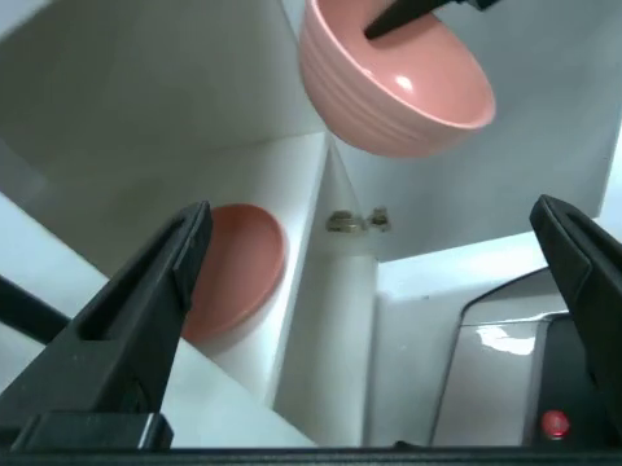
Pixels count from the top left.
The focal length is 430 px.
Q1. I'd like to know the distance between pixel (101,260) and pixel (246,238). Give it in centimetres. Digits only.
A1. 20.9

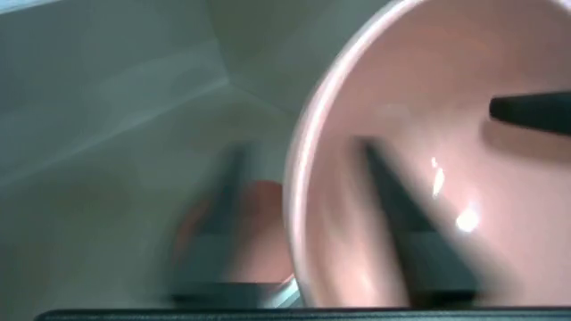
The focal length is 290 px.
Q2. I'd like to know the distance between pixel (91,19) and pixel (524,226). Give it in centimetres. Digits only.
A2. 58.5

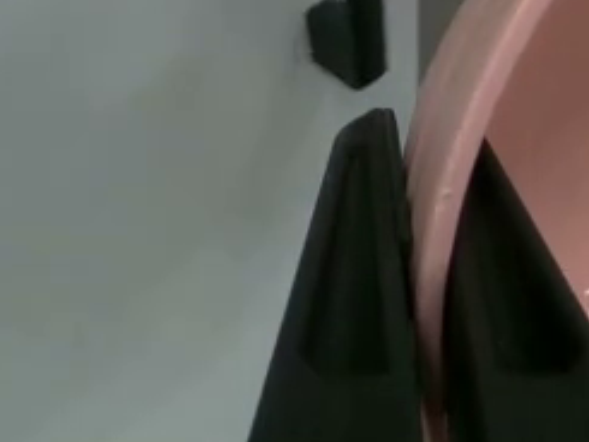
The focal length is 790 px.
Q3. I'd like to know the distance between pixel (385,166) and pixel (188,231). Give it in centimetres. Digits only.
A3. 14.6

